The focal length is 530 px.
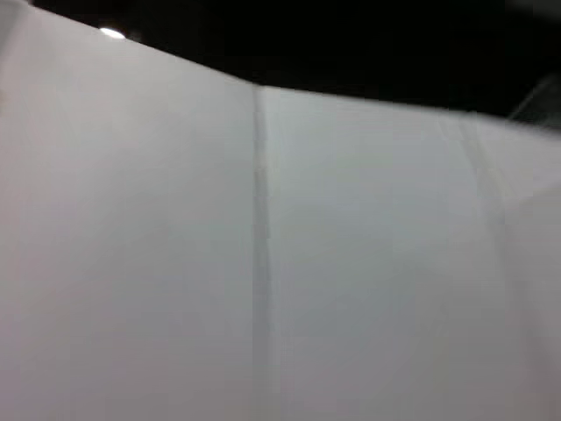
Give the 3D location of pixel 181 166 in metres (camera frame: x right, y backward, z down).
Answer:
(-0.137, -0.790, -0.070)

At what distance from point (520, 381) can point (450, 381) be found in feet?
0.35

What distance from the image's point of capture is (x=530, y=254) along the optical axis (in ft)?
2.71

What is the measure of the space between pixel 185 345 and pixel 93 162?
0.30m

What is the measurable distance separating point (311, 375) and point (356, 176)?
12.50 inches

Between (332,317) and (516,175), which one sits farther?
(516,175)

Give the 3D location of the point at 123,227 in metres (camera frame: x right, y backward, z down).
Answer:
(-0.204, -0.721, 0.019)

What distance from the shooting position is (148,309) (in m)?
0.66

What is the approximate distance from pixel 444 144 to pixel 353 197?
9.13 inches

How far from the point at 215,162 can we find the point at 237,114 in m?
0.12

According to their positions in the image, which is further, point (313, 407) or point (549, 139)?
point (549, 139)

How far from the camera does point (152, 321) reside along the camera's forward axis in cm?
65.6

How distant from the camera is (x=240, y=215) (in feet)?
2.51

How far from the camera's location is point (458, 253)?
0.79 m

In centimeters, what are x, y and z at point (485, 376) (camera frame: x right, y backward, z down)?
(26.9, -68.9, 20.9)

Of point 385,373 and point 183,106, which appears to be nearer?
point 385,373

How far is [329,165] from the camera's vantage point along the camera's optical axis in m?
0.81

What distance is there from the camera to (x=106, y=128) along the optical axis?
2.620ft

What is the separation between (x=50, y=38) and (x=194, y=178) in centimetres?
32.7

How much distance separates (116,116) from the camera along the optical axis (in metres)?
0.81

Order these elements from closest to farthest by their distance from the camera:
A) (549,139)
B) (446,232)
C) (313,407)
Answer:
(313,407)
(446,232)
(549,139)

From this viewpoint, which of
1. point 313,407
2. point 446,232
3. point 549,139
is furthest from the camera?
point 549,139

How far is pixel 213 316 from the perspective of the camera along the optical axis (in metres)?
0.67
